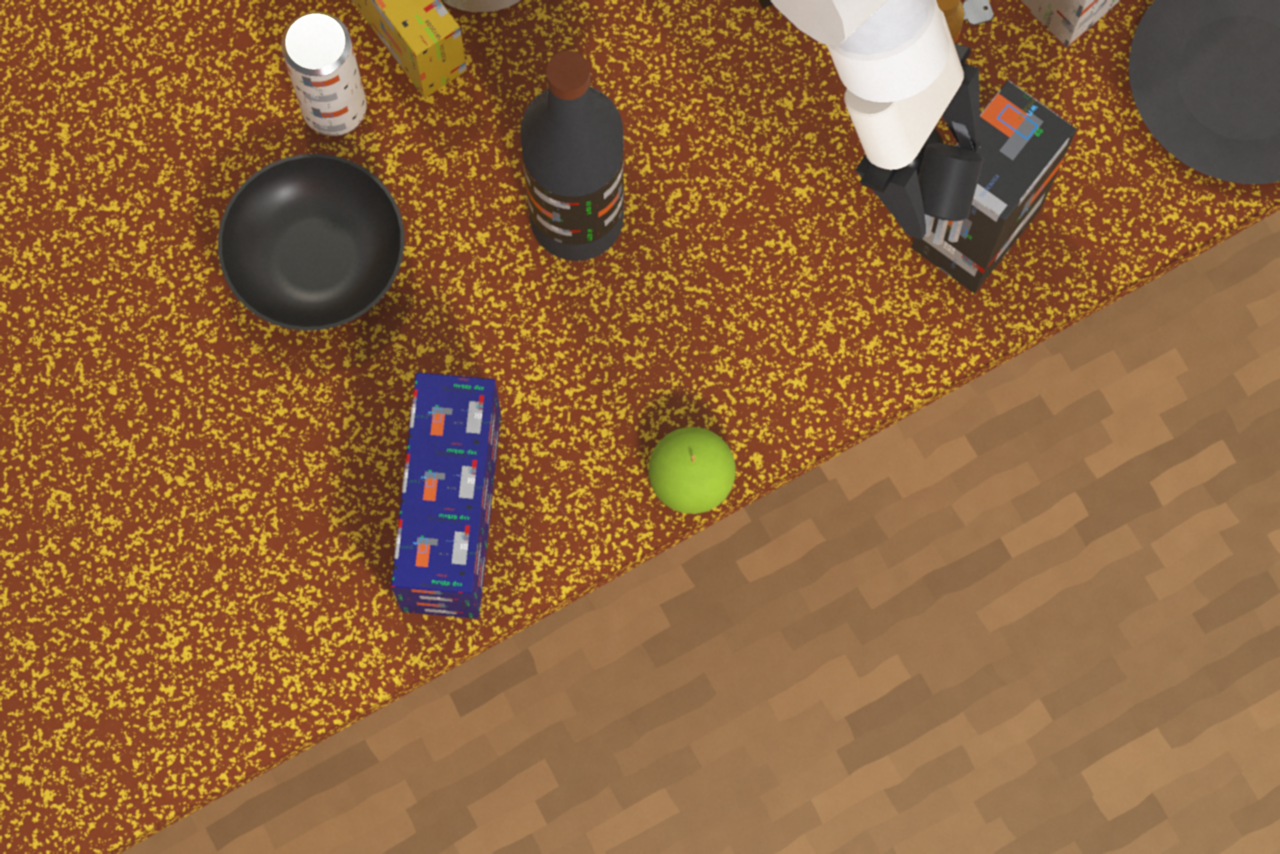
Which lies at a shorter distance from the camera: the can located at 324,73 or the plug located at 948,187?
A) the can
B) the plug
B
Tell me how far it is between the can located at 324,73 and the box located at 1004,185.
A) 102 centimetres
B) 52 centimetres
B
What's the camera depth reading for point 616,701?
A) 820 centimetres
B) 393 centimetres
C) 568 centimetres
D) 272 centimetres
D
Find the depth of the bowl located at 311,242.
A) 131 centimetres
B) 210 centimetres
B
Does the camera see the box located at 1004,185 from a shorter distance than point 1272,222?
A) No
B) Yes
B
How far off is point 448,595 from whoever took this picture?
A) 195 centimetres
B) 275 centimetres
A
